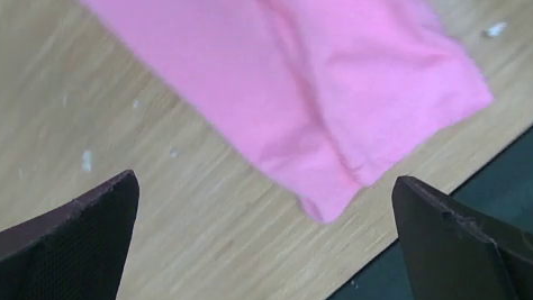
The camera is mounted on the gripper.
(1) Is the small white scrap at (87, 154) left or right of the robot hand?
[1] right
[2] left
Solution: 2
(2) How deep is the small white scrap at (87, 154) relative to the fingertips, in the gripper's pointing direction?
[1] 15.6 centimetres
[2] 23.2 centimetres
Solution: 1
